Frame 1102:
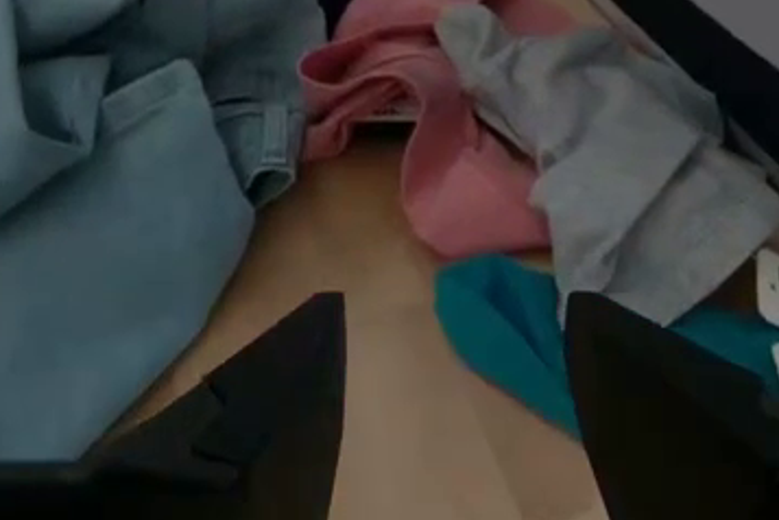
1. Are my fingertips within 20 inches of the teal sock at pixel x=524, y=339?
yes
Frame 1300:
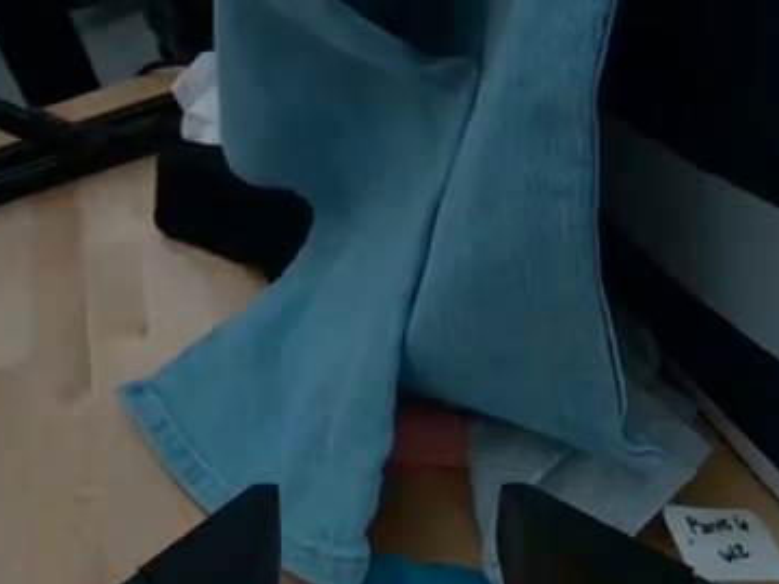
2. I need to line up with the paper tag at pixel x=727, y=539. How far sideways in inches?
right 6.6 inches
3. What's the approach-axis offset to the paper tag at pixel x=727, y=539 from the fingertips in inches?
6.6 inches
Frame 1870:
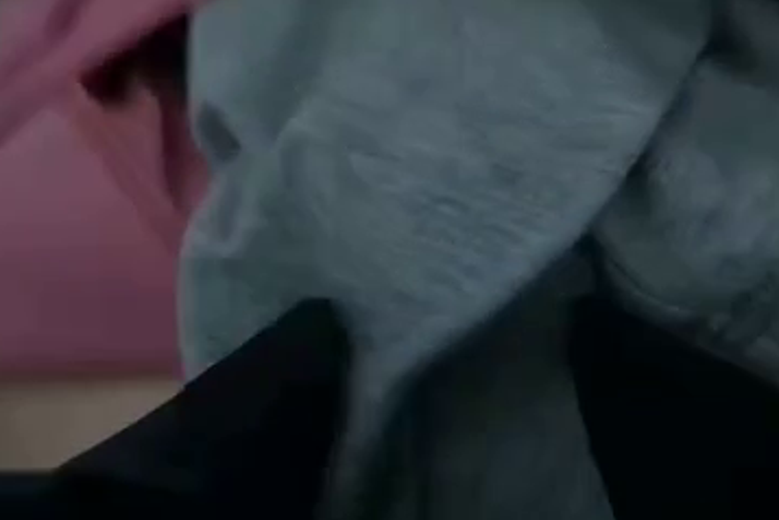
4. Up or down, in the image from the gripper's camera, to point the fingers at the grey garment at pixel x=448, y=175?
up
